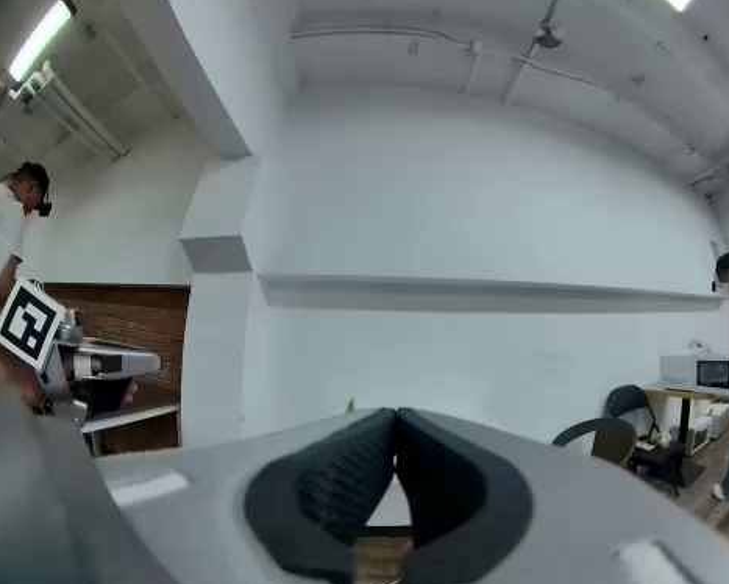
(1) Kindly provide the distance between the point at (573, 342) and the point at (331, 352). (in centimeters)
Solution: 153.9
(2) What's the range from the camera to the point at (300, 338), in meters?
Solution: 1.315
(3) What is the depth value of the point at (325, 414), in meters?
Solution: 1.208
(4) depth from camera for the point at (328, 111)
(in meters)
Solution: 1.517
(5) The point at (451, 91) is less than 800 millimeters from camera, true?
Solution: No.
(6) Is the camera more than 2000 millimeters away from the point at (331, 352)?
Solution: No.
